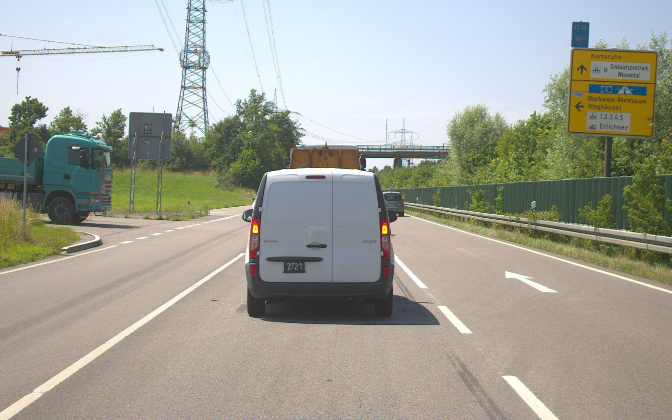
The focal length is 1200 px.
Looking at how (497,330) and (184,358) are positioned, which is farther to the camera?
(497,330)

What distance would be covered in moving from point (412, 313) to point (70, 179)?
32.5 m

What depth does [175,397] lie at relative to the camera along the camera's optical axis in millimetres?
8629

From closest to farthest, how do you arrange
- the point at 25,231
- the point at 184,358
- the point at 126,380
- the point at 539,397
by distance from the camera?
the point at 539,397, the point at 126,380, the point at 184,358, the point at 25,231

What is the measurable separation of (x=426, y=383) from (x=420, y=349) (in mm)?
2070

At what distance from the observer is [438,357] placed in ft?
36.0

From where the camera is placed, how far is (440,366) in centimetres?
1045

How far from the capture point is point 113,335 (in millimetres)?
12529

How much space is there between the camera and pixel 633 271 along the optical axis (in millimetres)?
23998

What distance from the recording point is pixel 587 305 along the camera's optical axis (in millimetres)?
16436

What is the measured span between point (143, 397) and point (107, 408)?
0.46m

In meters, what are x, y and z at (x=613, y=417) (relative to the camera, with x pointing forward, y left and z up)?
(8.24, -1.92, -1.44)

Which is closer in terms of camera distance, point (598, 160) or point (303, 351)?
point (303, 351)

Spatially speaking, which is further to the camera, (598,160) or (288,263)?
(598,160)

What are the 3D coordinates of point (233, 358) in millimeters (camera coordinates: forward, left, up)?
(10810, 903, -1368)

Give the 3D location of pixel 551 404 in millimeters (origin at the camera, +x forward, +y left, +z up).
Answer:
(8682, -1576, -1430)

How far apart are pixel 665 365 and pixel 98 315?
6.93m

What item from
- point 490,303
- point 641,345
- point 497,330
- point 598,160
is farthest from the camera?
point 598,160

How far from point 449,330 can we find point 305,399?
15.6ft

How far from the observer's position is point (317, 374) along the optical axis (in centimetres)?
992

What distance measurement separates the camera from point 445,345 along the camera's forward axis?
39.0 feet

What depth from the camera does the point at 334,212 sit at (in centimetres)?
1370

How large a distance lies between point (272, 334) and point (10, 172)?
3503 centimetres
